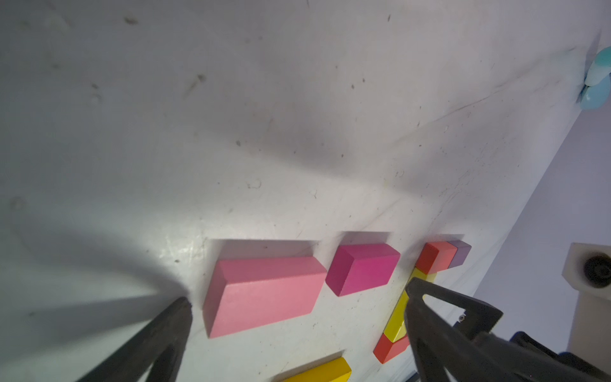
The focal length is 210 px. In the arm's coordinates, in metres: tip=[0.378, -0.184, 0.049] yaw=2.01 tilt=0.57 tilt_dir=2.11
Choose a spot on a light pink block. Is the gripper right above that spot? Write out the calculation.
Light pink block: at (262, 292)
Going straight down, the gripper lands at: (284, 285)
Offset right in the picture ≈ -0.012 m
Offset up in the picture ≈ 0.003 m
Picture right, in the arm's axes = (cos(yaw), sin(yaw)) = (cos(2.01), sin(2.01)) = (-0.425, 0.905)
Picture up, in the arm's axes = (-sin(yaw), cos(yaw)) = (-0.905, -0.425)
Move = offset right × picture right + offset up × picture up = -0.012 × (-0.425, 0.905) + 0.003 × (-0.905, -0.425) = (0.002, -0.012) m
New position = tip + move = (0.378, -0.184) + (0.002, -0.012) = (0.380, -0.196) m
Length of the move = √(0.002² + (-0.012)²) = 0.012 m
Lined up (within 0.02 m)? 0.012 < 0.02, so yes
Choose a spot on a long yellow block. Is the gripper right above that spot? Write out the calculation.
Long yellow block: at (334, 368)
Going straight down, the gripper lands at: (284, 285)
Offset right in the picture ≈ 0.054 m
Offset up in the picture ≈ -0.143 m
Picture right, in the arm's axes = (cos(yaw), sin(yaw)) = (cos(2.01), sin(2.01)) = (-0.425, 0.905)
Picture up, in the arm's axes = (-sin(yaw), cos(yaw)) = (-0.905, -0.425)
Move = offset right × picture right + offset up × picture up = 0.054 × (-0.425, 0.905) + (-0.143) × (-0.905, -0.425) = (0.106, 0.110) m
New position = tip + move = (0.378, -0.184) + (0.106, 0.110) = (0.484, -0.074) m
Length of the move = √(0.106² + 0.110²) = 0.153 m
Lined up (within 0.02 m)? 0.153 ≥ 0.02, so no
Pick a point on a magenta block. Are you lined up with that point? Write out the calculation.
Magenta block: at (363, 264)
Going straight down, the gripper lands at: (284, 285)
Offset right in the picture ≈ 0.059 m
Offset up in the picture ≈ -0.016 m (measured in the arm's xy plane; from this camera angle, the point appears above the landing spot)
Picture right, in the arm's axes = (cos(yaw), sin(yaw)) = (cos(2.01), sin(2.01)) = (-0.425, 0.905)
Picture up, in the arm's axes = (-sin(yaw), cos(yaw)) = (-0.905, -0.425)
Move = offset right × picture right + offset up × picture up = 0.059 × (-0.425, 0.905) + (-0.016) × (-0.905, -0.425) = (-0.011, 0.060) m
New position = tip + move = (0.378, -0.184) + (-0.011, 0.060) = (0.367, -0.124) m
Length of the move = √((-0.011)² + 0.060²) = 0.061 m
Lined up (within 0.02 m)? 0.061 ≥ 0.02, so no
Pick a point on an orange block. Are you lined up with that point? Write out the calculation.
Orange block: at (438, 252)
Going straight down, the gripper lands at: (284, 285)
Offset right in the picture ≈ 0.182 m
Offset up in the picture ≈ -0.066 m (measured in the arm's xy plane; from this camera angle, the point appears above the landing spot)
Picture right, in the arm's axes = (cos(yaw), sin(yaw)) = (cos(2.01), sin(2.01)) = (-0.425, 0.905)
Picture up, in the arm's axes = (-sin(yaw), cos(yaw)) = (-0.905, -0.425)
Move = offset right × picture right + offset up × picture up = 0.182 × (-0.425, 0.905) + (-0.066) × (-0.905, -0.425) = (-0.018, 0.193) m
New position = tip + move = (0.378, -0.184) + (-0.018, 0.193) = (0.360, 0.009) m
Length of the move = √((-0.018)² + 0.193²) = 0.194 m
Lined up (within 0.02 m)? 0.194 ≥ 0.02, so no
